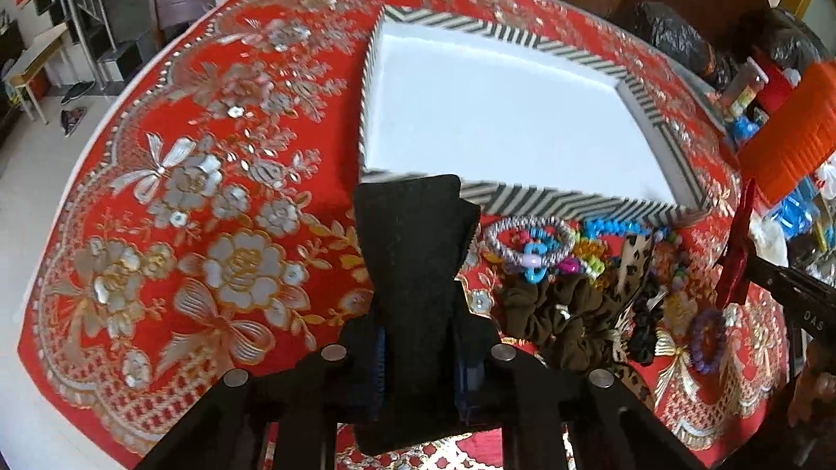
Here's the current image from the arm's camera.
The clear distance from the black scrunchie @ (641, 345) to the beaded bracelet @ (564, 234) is 5.6 cm.
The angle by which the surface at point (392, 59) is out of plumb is 87°.
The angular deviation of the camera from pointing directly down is 29°.
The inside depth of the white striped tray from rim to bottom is 3.4 cm.
